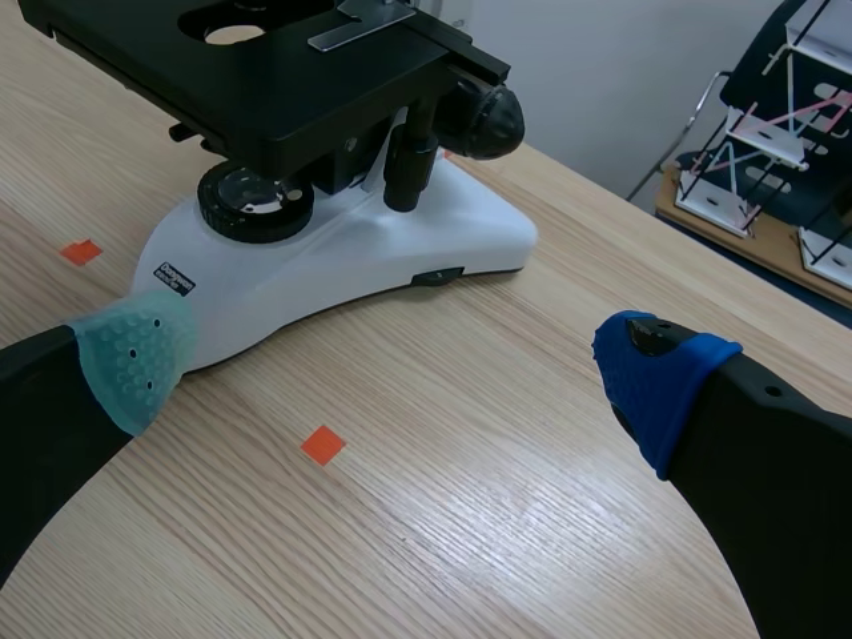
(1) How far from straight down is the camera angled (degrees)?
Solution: 38
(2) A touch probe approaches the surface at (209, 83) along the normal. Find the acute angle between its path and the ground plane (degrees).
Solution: 87
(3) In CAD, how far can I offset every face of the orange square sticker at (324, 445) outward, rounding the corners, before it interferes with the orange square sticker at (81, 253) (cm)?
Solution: 19.7
